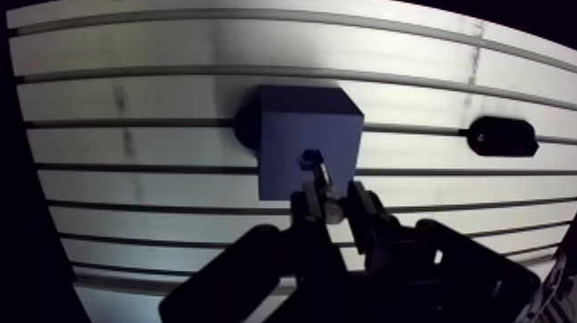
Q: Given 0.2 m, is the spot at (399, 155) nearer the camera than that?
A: no
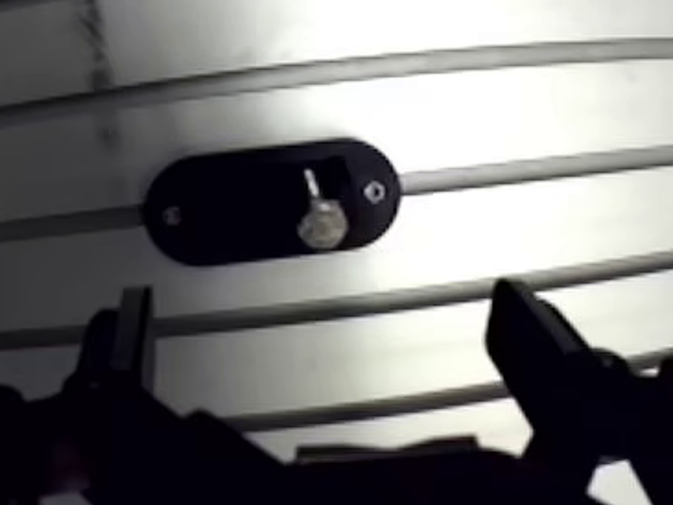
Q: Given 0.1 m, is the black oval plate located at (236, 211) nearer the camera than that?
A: no
